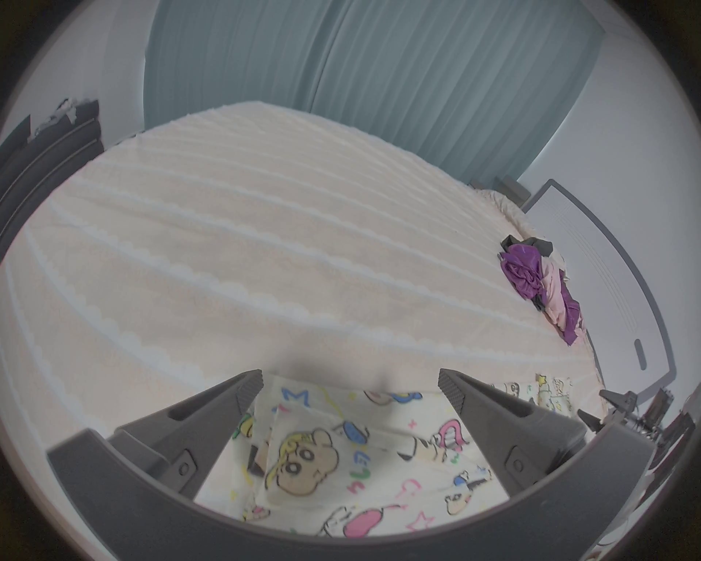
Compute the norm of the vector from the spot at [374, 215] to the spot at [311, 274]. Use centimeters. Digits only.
17.7
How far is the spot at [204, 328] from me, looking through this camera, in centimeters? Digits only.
12.5
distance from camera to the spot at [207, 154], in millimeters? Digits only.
268
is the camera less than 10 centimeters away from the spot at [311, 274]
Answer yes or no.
no
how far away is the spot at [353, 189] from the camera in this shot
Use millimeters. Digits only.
349
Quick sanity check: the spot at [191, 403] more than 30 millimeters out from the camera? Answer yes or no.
yes
